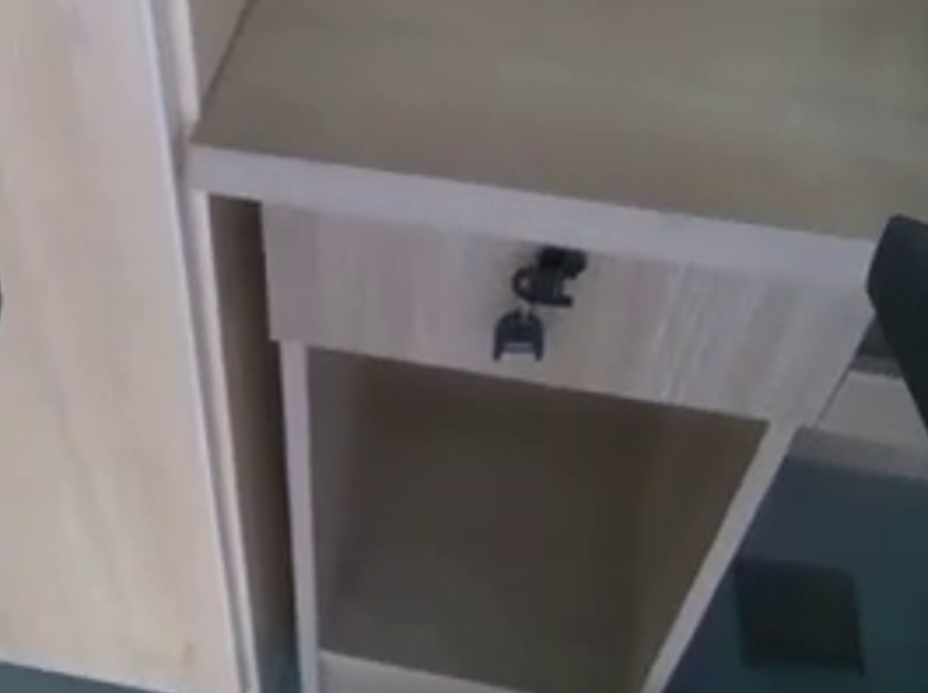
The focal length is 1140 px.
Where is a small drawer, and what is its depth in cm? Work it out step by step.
Pixel: (677, 334)
Opposite edges: (269, 267), (849, 362)
Apparent size = √((849 - 269)² + (362 - 267)²) = 588 px
Actual size ≈ 28.7 cm
Distance from the camera = focal length · actual size / apparent size = 1140 · 28.7 / 588 = 55.6 cm
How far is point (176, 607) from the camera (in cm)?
85.3
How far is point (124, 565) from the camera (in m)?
0.820
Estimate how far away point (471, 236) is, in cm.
52.9
